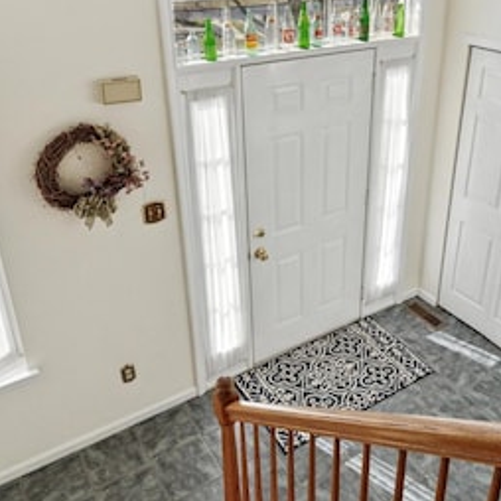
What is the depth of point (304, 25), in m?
3.025
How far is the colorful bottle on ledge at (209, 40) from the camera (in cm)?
275.0
